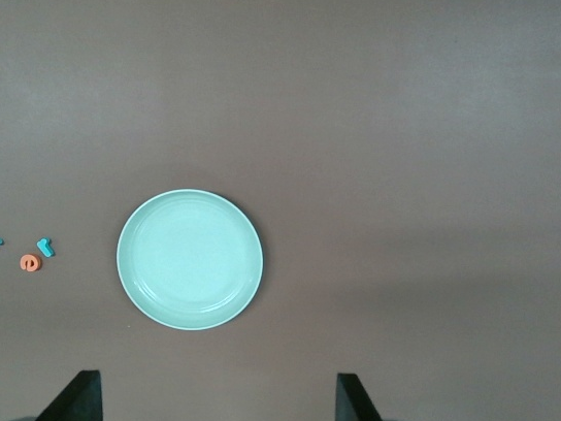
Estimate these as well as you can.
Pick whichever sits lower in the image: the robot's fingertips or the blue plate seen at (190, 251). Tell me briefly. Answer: The robot's fingertips are lower in the image.
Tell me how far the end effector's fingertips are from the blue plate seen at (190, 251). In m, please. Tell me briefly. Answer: The gap is 0.405 m.
